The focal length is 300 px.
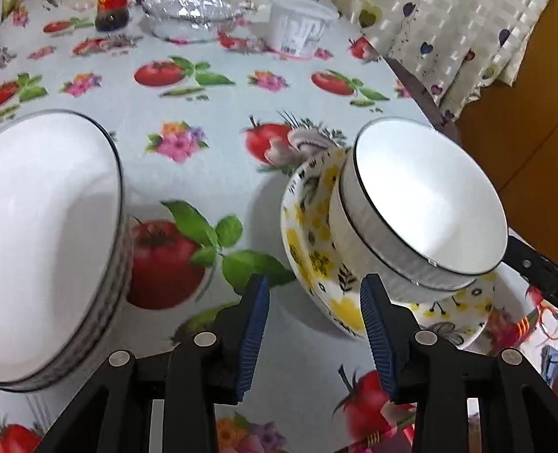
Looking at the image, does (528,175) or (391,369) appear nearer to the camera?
(391,369)

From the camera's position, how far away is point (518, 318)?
0.217m

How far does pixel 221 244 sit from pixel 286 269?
1.97 inches

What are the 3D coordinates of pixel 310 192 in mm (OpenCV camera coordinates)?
(23, -24, 208)

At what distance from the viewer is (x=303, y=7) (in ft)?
1.167

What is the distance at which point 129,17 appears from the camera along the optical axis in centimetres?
37.4

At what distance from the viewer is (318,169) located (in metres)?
0.210

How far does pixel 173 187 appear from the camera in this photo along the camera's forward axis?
225 millimetres

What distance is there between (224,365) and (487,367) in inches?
2.87

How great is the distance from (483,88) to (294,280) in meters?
1.033

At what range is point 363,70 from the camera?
0.448 metres

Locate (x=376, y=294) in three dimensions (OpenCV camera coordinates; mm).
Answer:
(34, 25, 99)

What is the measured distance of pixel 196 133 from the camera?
10.44 inches

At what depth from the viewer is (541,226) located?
2.202ft

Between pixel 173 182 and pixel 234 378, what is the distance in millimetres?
191

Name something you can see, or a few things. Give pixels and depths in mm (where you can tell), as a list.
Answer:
- glass bowl (191, 13)
- yellow-flowered plate (308, 240): 203 mm
- white tub (302, 25): 365 mm
- white ribbed bowl (428, 212)

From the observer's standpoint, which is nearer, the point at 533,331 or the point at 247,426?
the point at 247,426

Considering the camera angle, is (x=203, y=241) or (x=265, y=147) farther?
(x=265, y=147)
